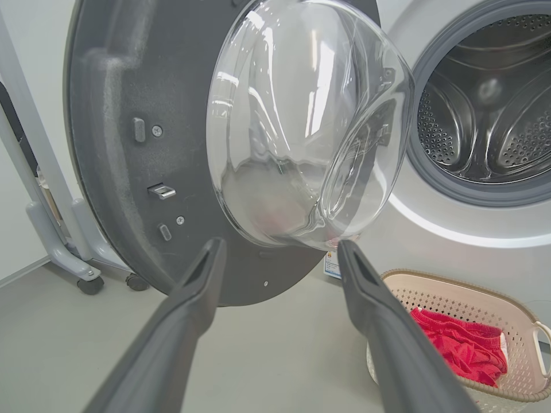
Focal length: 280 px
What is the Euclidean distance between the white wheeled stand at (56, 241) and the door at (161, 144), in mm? about 861 mm
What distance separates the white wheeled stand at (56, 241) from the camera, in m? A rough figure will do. about 0.84 m
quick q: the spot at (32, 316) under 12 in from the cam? no
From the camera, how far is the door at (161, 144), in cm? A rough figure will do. about 20 cm
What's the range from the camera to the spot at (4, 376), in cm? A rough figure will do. about 57 cm
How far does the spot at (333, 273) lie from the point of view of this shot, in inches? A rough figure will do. about 30 in
